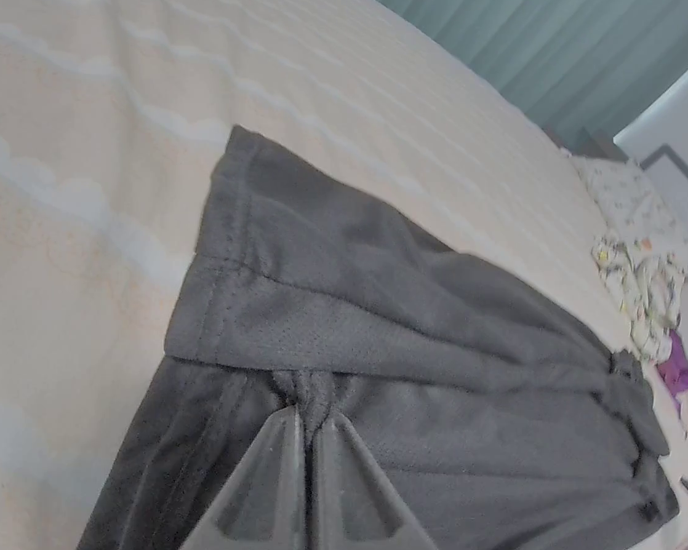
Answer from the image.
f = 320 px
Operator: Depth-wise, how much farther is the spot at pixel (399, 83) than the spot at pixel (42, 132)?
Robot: 0.297 m
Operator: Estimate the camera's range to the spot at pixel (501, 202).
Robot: 0.364 m
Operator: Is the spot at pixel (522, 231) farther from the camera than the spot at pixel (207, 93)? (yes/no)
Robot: yes
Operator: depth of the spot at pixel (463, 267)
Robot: 0.201 m
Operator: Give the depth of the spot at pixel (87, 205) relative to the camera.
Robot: 0.097 m
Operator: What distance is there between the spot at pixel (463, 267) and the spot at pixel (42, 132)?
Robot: 0.241 m
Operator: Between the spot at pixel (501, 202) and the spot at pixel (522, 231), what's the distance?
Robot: 0.042 m
